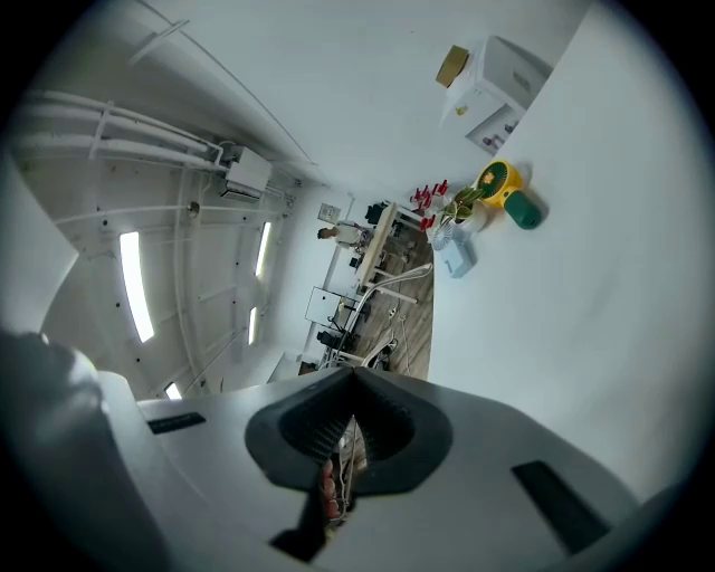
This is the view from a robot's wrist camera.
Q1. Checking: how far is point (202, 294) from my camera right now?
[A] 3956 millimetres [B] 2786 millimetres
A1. B

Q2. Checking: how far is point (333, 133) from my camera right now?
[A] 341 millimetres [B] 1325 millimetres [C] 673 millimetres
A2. B

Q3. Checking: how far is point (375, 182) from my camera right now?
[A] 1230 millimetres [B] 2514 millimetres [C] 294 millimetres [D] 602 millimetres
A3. B

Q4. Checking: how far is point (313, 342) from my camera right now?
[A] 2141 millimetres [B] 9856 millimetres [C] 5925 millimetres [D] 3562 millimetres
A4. C

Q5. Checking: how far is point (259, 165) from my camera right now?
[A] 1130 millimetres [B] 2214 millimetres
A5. B

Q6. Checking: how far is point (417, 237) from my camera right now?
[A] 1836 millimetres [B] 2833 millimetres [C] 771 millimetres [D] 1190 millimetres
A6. B

